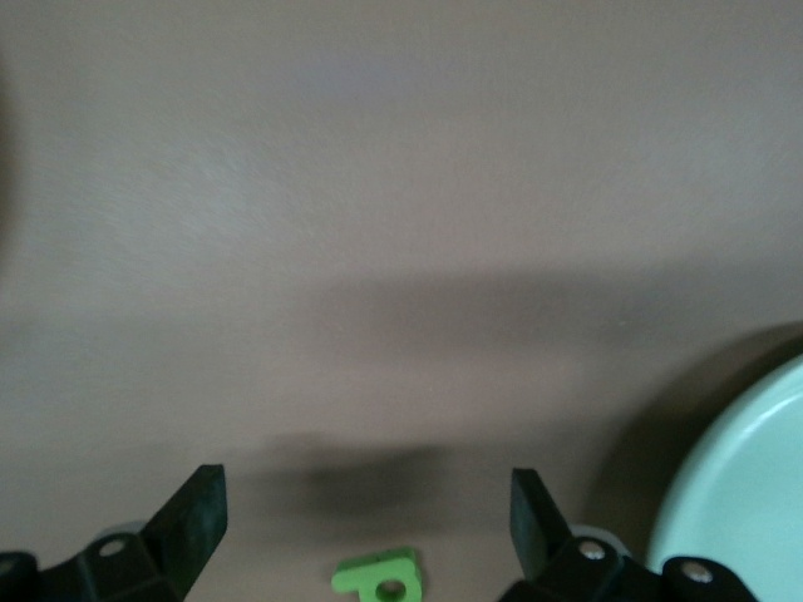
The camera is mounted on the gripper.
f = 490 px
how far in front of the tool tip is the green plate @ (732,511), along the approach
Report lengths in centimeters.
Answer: 1.2 centimeters
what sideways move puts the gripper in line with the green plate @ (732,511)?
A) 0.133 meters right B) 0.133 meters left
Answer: A
